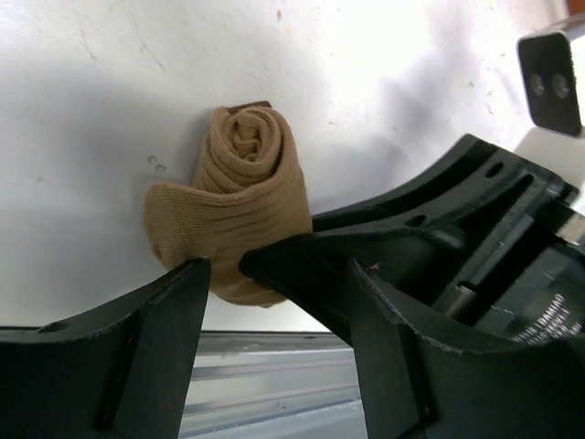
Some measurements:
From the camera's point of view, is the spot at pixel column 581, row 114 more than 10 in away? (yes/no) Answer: No.
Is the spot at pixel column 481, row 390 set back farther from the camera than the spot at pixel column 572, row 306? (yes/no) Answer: No.
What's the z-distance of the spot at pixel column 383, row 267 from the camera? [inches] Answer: 6.0 in.
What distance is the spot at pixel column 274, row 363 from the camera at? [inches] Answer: 10.2 in.
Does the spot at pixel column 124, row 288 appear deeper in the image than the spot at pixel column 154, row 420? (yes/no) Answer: Yes.
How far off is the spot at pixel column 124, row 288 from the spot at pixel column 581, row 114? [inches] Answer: 8.0 in.
